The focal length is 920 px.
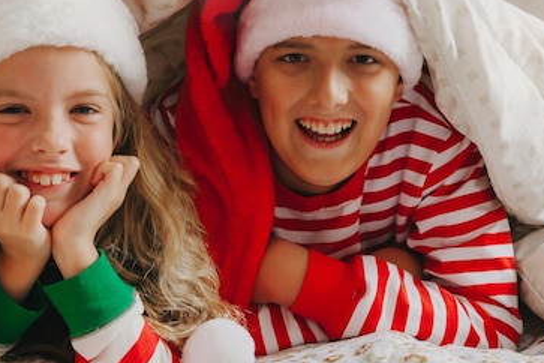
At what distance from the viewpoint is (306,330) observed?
1.08m

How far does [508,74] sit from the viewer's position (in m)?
1.08

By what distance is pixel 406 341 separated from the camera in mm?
952

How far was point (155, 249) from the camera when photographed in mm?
1014

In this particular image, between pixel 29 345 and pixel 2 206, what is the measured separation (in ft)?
0.61

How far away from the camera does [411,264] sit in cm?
116

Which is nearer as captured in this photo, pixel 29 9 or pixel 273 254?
pixel 29 9

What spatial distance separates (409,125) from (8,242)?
1.69 feet

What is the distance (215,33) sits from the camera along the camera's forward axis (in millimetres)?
1085

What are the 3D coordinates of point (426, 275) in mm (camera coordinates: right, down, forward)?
(192, 116, 1161)

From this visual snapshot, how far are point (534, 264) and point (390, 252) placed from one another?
6.8 inches

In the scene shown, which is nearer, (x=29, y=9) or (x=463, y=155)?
(x=29, y=9)

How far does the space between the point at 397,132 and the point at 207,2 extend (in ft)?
0.94

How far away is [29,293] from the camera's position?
3.16 ft

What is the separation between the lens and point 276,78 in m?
1.08

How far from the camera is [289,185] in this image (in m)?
1.16

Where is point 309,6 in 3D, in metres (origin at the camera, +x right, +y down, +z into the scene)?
(0.04, -0.20, 1.02)

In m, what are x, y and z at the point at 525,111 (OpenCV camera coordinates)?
(0.29, -0.08, 1.08)

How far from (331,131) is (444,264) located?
215 mm

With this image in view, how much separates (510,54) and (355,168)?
0.80ft
